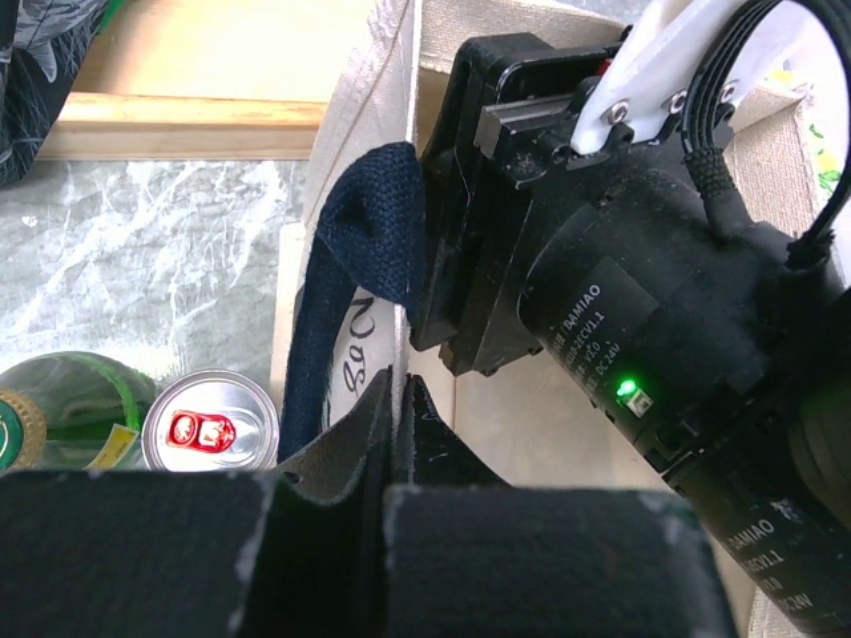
how far do the fingers have to go forward to get to the silver-topped can
Answer in a sentence.
To be level with the silver-topped can, the gripper must still advance 1.9 centimetres.
Please report the distance between the fingertips and the black strap at (370, 229). Answer in a sentence.
Measured from the fingertips, the black strap at (370, 229) is 5.1 centimetres away.
What is the current distance between the fingertips and the green-capped bottle? Answer in a sentence.
The green-capped bottle is located 13.0 centimetres from the end effector's fingertips.
